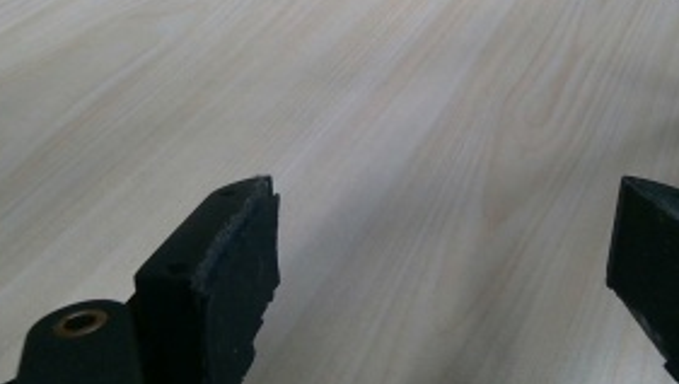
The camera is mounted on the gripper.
Identify the one closer to the camera: point (494, 201) or point (380, 334).
point (380, 334)

Can you tell if point (370, 324) is more than 7cm away from the camera? True or false?
True.

How far into the scene is point (242, 315), counting from the camera (cm)? Digits only.
8.5

does the camera sit more than 8cm from point (317, 271)
True or false?
True.

From the camera's viewpoint, is point (218, 150) closer in than point (455, 39)? True or false?
True.

